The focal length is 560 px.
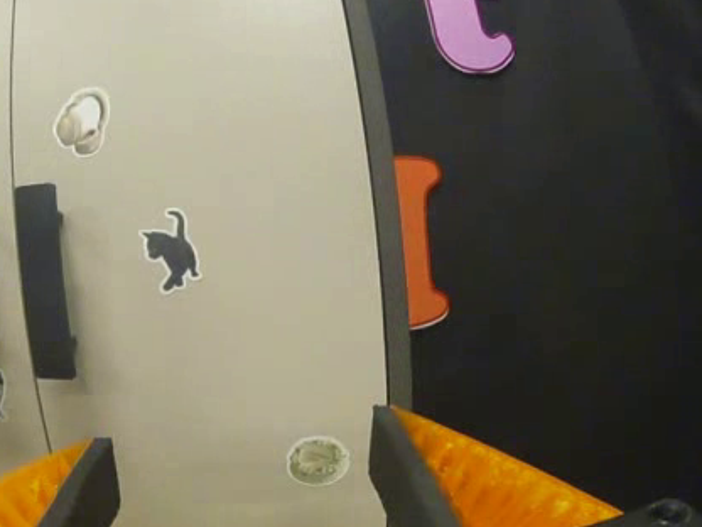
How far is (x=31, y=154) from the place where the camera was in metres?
0.315

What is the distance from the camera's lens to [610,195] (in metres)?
0.912

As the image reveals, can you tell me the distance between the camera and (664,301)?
0.921 m

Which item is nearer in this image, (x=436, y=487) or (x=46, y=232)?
(x=436, y=487)

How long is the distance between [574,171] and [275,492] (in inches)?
31.44

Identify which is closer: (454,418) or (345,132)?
(345,132)

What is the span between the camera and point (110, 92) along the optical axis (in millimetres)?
319

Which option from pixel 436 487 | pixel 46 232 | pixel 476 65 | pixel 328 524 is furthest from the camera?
pixel 476 65

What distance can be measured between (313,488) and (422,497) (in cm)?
29.6

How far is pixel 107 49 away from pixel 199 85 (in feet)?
0.247

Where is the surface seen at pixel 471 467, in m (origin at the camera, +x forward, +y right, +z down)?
(0.122, 0.032, 0.056)

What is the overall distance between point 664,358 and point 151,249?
3.262 feet

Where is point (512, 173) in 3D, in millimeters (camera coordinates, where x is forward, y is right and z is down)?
(911, 289, -169)

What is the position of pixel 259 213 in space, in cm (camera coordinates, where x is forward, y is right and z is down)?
(34.1, -5.9, -3.6)

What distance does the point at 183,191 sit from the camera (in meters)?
0.332

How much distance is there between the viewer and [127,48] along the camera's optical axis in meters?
0.318

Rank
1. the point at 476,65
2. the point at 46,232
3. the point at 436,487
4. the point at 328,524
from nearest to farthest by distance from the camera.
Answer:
the point at 436,487 → the point at 46,232 → the point at 328,524 → the point at 476,65

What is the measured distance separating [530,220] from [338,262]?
661 millimetres

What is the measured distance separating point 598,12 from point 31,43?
0.993 m

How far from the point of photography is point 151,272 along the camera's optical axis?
335mm

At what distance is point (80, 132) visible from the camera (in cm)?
31.9

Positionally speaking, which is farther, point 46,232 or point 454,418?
point 454,418

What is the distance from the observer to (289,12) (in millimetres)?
332
